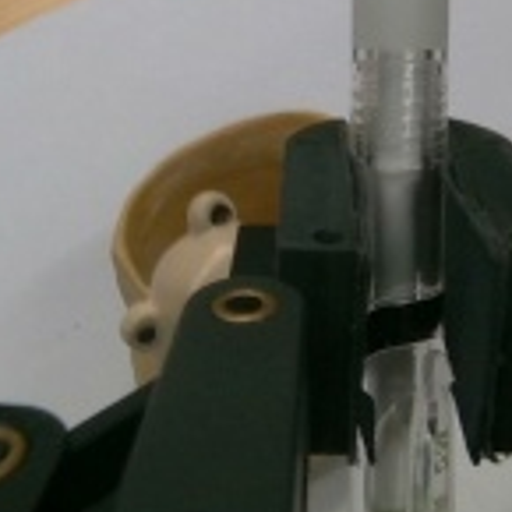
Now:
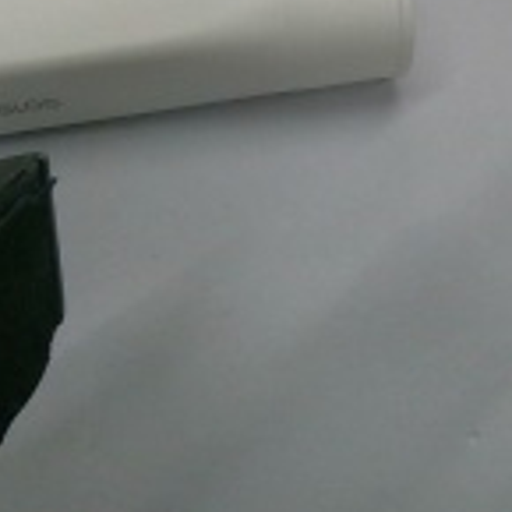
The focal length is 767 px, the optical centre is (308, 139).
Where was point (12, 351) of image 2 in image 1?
on the gripper
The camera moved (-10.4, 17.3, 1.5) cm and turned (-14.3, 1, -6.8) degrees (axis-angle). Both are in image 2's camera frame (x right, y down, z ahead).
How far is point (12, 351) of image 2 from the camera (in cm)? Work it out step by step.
In image 1: it moves with the camera, so can't triangulate
Depth: about 8.0 cm
